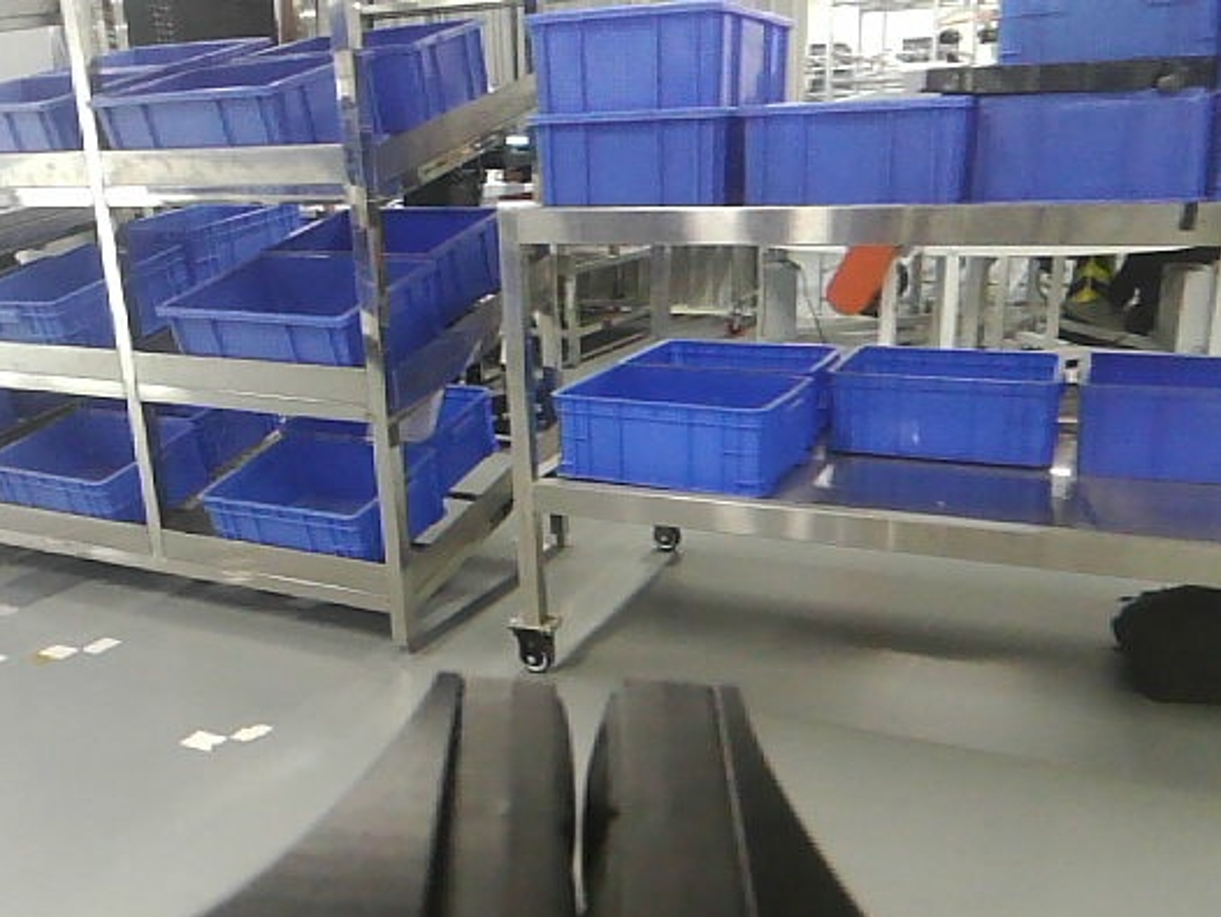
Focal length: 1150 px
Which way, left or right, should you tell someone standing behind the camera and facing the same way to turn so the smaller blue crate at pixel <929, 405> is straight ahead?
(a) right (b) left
a
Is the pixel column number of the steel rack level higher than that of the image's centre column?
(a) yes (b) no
a
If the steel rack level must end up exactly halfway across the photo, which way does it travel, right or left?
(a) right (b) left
b
